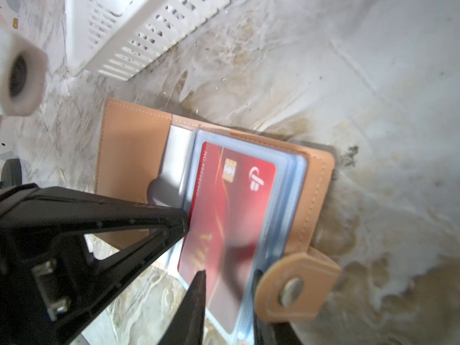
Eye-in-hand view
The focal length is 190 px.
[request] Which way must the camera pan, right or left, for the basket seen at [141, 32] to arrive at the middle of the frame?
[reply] left
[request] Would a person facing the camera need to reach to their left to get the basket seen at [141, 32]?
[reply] no
